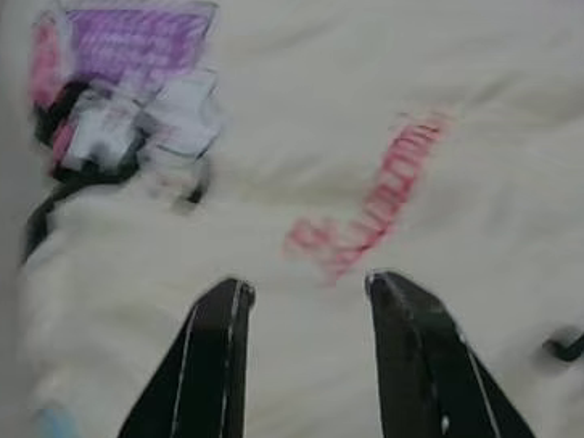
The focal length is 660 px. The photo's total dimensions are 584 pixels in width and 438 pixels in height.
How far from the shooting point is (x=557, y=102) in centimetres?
39.3

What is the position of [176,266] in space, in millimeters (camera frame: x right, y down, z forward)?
(-67, 28, 381)

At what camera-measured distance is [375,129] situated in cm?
39.7

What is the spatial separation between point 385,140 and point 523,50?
0.109 meters

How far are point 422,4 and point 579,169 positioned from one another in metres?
0.156

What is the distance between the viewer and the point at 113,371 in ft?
1.179

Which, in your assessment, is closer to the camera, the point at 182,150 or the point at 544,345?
the point at 544,345

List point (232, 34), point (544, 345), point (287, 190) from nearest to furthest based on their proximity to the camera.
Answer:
point (544, 345) < point (287, 190) < point (232, 34)

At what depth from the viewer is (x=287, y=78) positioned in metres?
0.424

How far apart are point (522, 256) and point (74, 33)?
353mm

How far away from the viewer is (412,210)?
366 mm

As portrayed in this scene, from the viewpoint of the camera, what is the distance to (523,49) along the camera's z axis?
41.8 centimetres

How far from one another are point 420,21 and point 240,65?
121mm

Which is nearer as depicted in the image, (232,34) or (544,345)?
(544,345)

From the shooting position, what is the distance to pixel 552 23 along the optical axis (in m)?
0.426

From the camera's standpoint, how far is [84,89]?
18.39 inches

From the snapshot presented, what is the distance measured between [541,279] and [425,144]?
102 millimetres

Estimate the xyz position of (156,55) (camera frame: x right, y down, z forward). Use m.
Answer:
(-0.092, -0.111, 0.450)

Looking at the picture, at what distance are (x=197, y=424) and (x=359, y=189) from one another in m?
0.310

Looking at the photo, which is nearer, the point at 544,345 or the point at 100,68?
the point at 544,345

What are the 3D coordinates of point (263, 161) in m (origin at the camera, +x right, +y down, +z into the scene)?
(-0.017, -0.034, 0.395)

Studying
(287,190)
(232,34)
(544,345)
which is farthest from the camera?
(232,34)

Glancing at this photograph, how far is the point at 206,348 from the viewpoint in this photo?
0.084 metres
